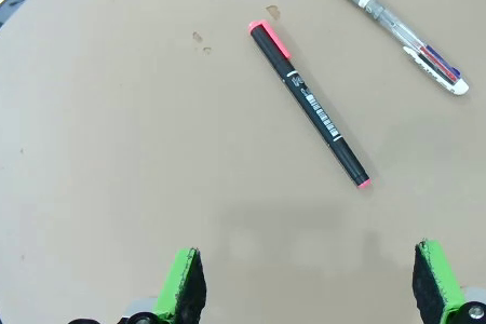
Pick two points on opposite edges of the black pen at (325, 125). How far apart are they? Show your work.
Actual size ~ 13.2 cm
Opposite edges: (255, 21), (366, 185)
Size in pixels = sqrt((366 - 255)**2 + (185 - 21)**2) = 198 px
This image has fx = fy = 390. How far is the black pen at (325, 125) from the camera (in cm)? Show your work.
Depth = focal length * actual size / size in pixels = 390 * 13.2 / 198 = 26.0 cm
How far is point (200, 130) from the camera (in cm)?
26.3
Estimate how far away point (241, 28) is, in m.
0.27
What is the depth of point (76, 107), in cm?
28.1
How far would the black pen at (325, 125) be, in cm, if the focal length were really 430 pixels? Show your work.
Depth = focal length * actual size / size in pixels = 430 * 13.2 / 198 = 28.7 cm
